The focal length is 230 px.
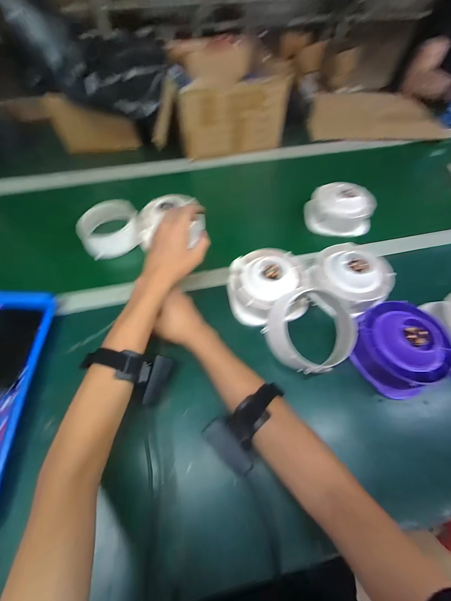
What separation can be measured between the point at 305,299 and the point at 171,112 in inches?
22.90

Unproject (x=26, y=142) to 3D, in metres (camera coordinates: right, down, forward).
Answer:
(-0.618, -0.490, 0.717)

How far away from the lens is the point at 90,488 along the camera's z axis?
0.224 metres

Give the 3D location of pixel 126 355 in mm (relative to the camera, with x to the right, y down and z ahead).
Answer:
(-123, 68, 285)

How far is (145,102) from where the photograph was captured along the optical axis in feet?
1.963

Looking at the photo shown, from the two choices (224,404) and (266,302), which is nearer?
(224,404)

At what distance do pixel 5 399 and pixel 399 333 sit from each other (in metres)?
0.580

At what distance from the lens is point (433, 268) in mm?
606

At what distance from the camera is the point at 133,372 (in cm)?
29.6

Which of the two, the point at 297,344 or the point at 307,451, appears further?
the point at 297,344

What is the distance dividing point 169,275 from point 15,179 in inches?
29.70

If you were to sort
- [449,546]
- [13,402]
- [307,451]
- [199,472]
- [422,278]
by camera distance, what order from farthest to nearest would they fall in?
[449,546] > [422,278] > [13,402] > [199,472] > [307,451]

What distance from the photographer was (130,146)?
27.81 inches

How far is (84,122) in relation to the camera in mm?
607

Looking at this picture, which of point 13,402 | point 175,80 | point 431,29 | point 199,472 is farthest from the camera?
point 431,29

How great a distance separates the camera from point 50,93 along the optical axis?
570 millimetres

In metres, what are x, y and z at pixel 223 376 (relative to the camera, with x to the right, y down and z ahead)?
(-0.003, 0.109, 0.329)

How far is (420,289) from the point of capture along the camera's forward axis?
65.8 centimetres

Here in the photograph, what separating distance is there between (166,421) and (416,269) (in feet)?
2.483

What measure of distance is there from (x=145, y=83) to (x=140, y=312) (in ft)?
1.996

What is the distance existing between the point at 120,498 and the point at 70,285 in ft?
2.757

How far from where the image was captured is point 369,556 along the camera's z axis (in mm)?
193

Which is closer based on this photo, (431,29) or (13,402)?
(13,402)
